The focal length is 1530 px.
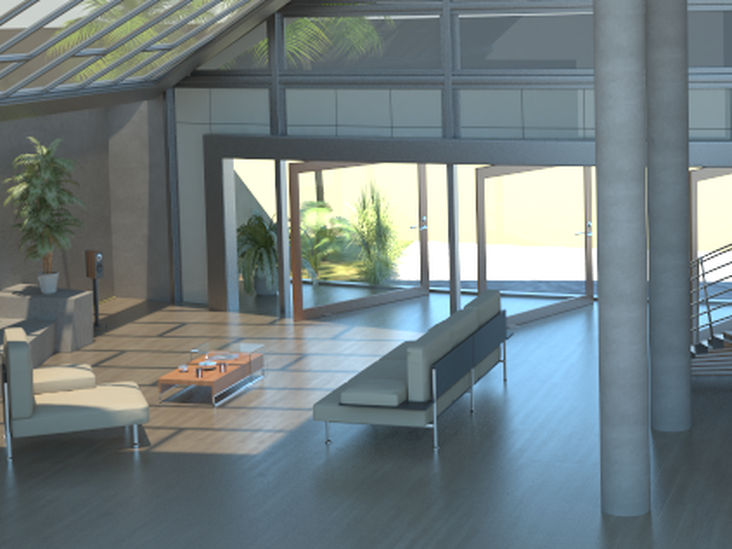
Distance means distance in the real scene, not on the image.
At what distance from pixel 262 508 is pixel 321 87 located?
795cm

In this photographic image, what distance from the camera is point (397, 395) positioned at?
13.4m

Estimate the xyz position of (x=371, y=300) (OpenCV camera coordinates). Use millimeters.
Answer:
(74, 329, 20028)

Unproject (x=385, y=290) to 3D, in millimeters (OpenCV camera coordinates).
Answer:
(254, 197, 20185)

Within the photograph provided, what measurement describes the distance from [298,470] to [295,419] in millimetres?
1585

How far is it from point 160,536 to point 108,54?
6.88 metres

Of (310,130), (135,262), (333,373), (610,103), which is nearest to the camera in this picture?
(610,103)

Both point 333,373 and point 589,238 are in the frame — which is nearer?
point 333,373

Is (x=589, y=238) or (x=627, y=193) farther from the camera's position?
(x=589, y=238)

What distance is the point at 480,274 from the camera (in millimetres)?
17966

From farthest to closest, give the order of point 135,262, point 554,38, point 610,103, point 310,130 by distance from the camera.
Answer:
point 135,262 > point 310,130 > point 554,38 > point 610,103

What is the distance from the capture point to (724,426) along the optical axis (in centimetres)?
1395

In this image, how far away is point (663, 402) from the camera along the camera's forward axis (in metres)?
13.8

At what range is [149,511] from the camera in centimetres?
1235

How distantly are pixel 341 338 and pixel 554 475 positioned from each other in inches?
229

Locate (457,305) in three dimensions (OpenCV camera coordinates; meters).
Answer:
(1.12, 0.37, 18.71)

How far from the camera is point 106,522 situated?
39.9 ft

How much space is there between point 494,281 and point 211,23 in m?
4.49

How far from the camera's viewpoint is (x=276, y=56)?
1927 centimetres

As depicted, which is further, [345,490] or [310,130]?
[310,130]

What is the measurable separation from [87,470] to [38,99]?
5.17 m

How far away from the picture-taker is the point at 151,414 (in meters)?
15.2

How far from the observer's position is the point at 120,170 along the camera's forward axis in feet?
68.7
